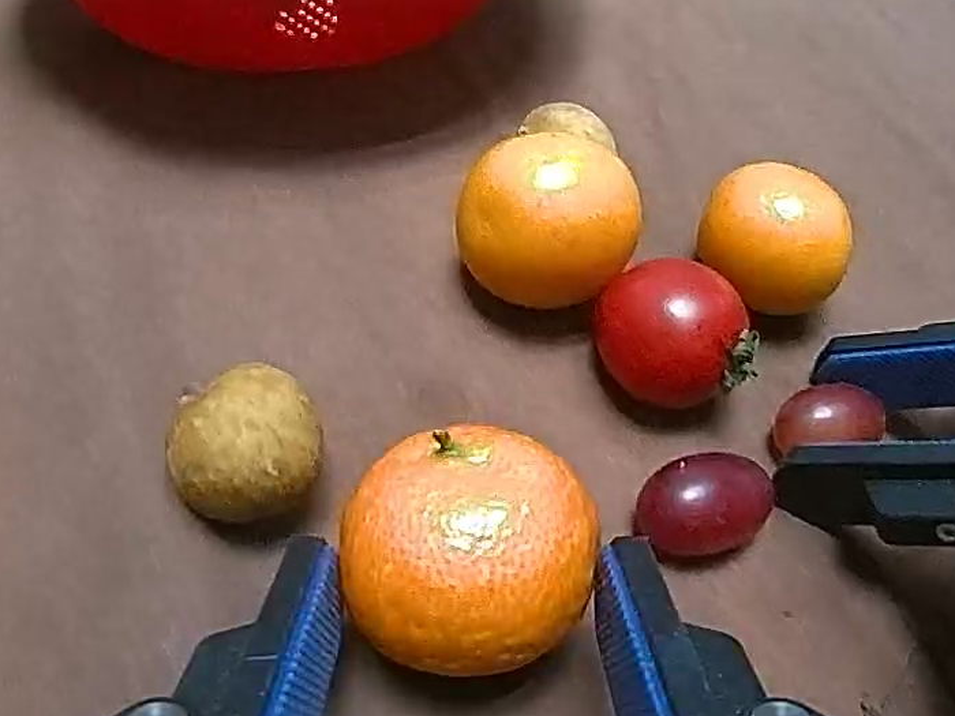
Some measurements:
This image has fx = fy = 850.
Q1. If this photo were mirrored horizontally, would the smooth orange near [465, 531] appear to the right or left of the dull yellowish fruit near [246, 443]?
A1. left

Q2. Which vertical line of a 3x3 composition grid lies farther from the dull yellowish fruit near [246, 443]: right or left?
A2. right

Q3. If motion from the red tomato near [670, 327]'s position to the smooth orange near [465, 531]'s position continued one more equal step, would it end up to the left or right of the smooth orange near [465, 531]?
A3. left

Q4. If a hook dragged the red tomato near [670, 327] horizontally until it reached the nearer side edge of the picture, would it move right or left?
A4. right

